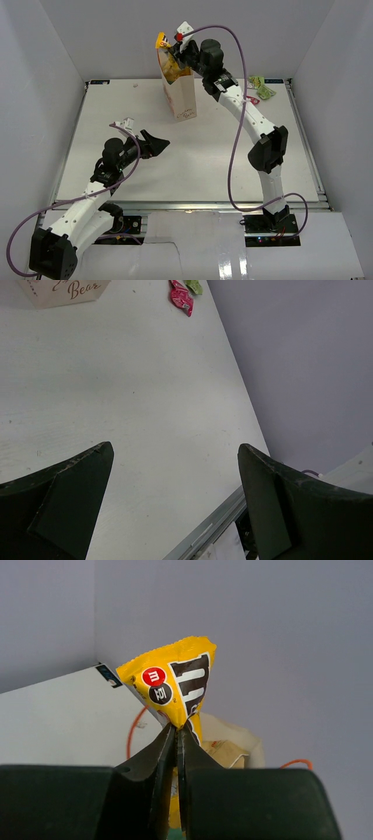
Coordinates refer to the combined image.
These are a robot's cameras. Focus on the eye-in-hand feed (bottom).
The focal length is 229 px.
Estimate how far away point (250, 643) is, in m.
0.39
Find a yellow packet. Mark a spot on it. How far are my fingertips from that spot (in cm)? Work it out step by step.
Where the fingertips would meet: at (176, 728), depth ≈ 14.9 cm
Yellow packet: at (177, 685), depth ≈ 12.9 cm
Ahead = object depth - fingertip depth = 12.9 - 14.9 = -2.0 cm
Right of the fingertips ≈ 0.1 cm
Down from the fingertips ≈ -2.7 cm
Total distance = √(ahead² + right² + down²) = √((-2.0)² + 0.1² + (-2.7)²) = 3.4 cm
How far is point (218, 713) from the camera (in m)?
0.50
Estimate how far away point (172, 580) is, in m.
0.45
